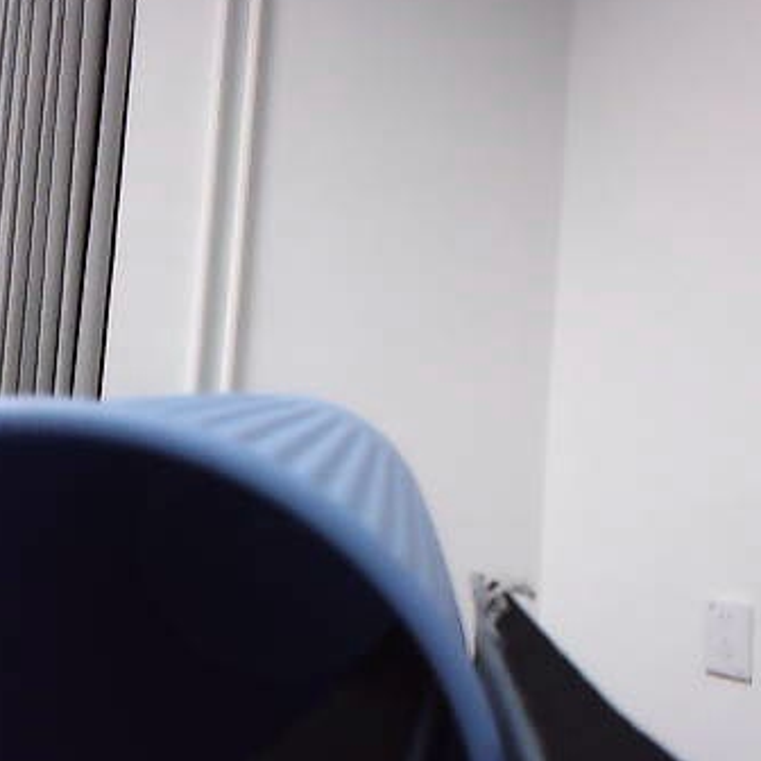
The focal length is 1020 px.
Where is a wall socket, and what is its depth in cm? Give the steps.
Pixel: (730, 617)
Edges: (729, 599), (729, 678)
Apparent size = 678 - 599 = 79 px
True size ≈ 10.8 cm
Depth = focal length * true size / apparent size = 1020 * 10.8 / 79 = 139.4 cm
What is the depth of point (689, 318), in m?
1.530
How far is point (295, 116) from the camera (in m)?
1.652
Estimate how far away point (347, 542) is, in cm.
9.6
